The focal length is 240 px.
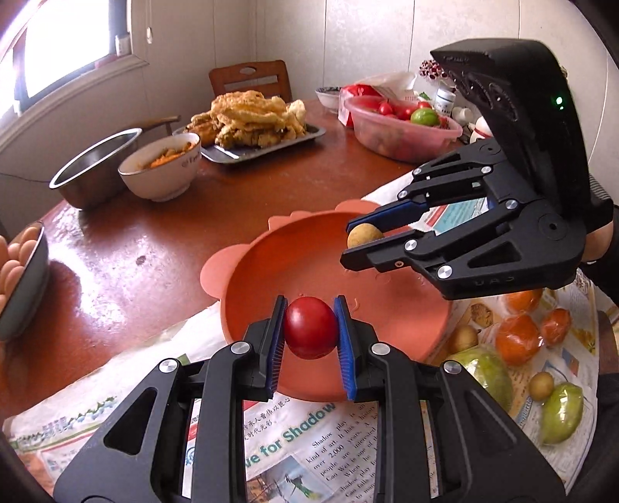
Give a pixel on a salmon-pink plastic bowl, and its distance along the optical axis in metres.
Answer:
[271, 286], 0.164 metres

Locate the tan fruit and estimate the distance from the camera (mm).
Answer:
(363, 236), 151 mm

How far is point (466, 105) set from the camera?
581mm

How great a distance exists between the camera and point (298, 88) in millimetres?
1010

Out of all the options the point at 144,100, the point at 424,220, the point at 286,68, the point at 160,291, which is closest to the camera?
the point at 160,291

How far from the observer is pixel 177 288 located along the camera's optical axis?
6.68 inches

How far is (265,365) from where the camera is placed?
72 mm

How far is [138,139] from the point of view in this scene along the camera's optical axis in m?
0.269

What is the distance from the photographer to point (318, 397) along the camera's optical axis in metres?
0.096

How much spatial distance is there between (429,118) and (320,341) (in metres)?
0.358

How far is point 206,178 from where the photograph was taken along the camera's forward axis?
294 millimetres

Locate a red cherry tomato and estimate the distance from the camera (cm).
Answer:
[310,328], 9.8 cm

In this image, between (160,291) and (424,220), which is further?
(424,220)

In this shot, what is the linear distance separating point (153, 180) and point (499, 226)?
29.7cm

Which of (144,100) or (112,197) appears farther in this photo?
(144,100)

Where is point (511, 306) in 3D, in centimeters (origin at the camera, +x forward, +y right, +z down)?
(15.2, 18.0, 5.3)

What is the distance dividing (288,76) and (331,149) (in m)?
0.963

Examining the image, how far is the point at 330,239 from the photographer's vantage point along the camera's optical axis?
0.193 meters

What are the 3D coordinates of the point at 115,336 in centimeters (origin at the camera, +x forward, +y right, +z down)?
(13.2, -15.3, 7.0)

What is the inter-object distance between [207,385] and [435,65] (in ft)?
2.730
